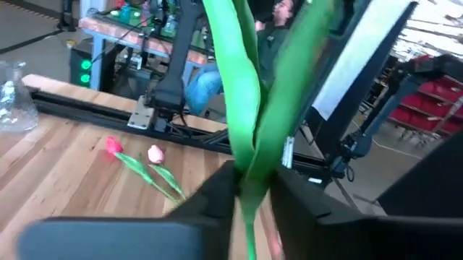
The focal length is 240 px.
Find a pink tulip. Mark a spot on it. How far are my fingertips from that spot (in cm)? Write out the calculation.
Where the fingertips would meet: at (254, 172), depth: about 11.0 cm
Pink tulip: at (155, 152), depth: about 56.4 cm
Ahead = object depth - fingertip depth = 56.4 - 11.0 = 45.4 cm
Right of the fingertips: about -19.8 cm
Down from the fingertips: about 3.1 cm
Distance = sqrt(ahead^2 + right^2 + down^2) = sqrt(45.4^2 + (-19.8)^2 + 3.1^2) = 49.6 cm
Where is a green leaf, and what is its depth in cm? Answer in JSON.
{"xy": [163, 172], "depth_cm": 53.7}
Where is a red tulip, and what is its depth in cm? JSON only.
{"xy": [113, 144], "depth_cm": 53.7}
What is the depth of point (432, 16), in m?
2.340
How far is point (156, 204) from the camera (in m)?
0.474
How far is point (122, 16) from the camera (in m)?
1.688
